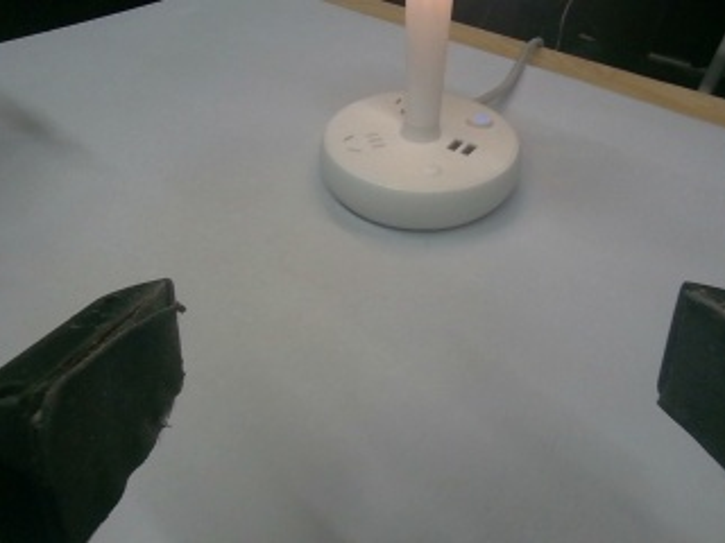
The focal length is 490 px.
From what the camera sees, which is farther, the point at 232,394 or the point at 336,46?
the point at 336,46

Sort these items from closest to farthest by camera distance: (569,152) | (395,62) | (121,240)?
(121,240) < (569,152) < (395,62)

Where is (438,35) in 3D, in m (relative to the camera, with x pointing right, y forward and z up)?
(0.037, 0.241, 0.116)

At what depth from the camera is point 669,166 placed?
318mm

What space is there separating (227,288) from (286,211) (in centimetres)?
6.5

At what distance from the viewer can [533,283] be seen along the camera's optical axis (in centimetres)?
24.5

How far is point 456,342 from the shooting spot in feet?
0.721

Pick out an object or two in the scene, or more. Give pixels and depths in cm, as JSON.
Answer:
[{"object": "small button", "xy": [479, 118], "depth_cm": 29.6}]

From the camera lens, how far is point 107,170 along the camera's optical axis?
12.43 inches

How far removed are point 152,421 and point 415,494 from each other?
0.397 ft

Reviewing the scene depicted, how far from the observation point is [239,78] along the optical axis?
0.411 m

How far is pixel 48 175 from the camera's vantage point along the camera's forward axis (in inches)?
12.26

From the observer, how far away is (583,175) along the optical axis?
31.0cm

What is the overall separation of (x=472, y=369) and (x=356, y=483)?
68mm

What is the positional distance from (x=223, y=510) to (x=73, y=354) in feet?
0.419

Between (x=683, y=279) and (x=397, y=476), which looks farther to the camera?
(x=683, y=279)

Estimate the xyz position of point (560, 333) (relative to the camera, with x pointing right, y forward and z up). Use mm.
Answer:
(90, 223, -28)

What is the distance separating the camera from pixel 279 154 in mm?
328
